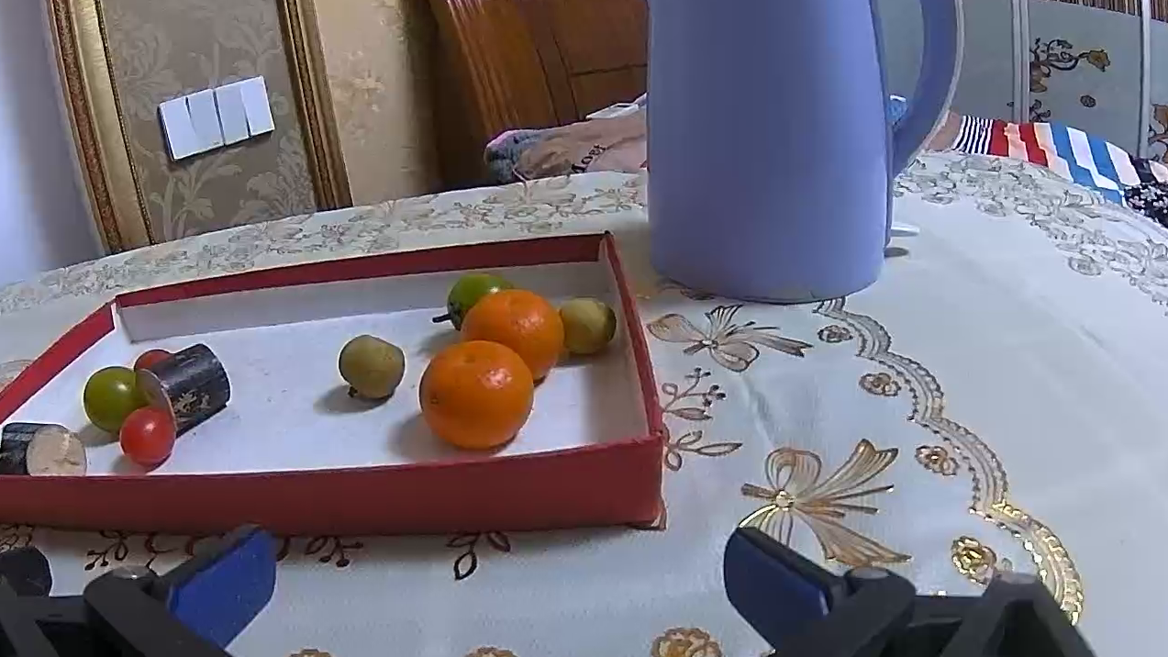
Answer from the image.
How far is the tall blue kettle @ (771, 87) from the cream cloth @ (885, 482)? Round it.
~21 centimeters
the tan longan @ (372, 364), width
Round it.
~3 centimeters
In three-dimensional space, how far apart are the tan longan @ (372, 364) and the shallow red tray @ (298, 495)? Round it.
~9 centimeters
